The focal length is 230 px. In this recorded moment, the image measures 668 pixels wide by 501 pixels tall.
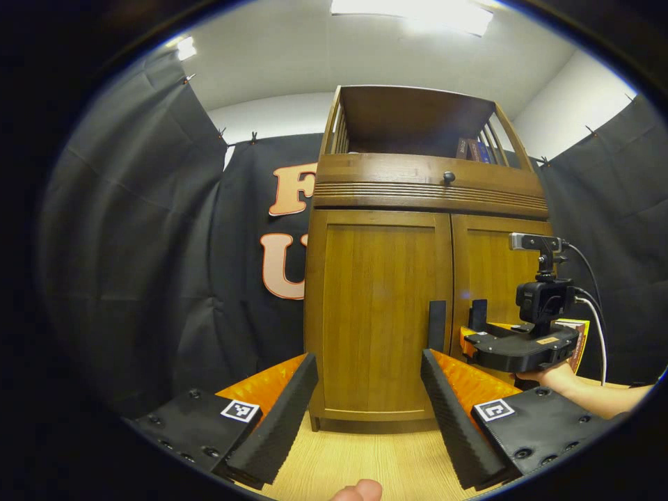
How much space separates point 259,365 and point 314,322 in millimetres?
839

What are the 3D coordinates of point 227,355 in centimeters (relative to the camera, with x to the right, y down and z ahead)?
(-51.1, 53.4, 83.1)

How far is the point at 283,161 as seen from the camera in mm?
1054

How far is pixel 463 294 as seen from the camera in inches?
14.13

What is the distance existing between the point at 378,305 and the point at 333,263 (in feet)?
0.394

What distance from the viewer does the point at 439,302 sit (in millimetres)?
338

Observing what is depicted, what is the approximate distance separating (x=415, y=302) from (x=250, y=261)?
817 mm

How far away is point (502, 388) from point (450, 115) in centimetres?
92.8

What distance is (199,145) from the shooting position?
838 mm

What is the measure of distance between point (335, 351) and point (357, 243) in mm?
237

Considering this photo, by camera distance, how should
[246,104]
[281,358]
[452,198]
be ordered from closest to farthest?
[452,198], [281,358], [246,104]

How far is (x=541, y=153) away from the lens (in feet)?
3.420

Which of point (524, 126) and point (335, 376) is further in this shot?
point (524, 126)

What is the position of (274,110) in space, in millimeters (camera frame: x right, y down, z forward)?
(-598, -1414, 1593)

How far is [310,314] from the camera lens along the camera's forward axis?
1.306ft

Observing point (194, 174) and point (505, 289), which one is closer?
point (505, 289)

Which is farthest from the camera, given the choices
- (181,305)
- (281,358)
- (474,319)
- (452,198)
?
(281,358)

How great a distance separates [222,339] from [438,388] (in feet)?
3.336

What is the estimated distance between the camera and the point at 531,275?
0.336m

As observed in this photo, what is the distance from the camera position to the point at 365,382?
361 millimetres

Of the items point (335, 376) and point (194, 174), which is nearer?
point (335, 376)

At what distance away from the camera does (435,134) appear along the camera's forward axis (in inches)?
29.04

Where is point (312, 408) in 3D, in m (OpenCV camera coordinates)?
(-0.066, 0.386, 0.366)
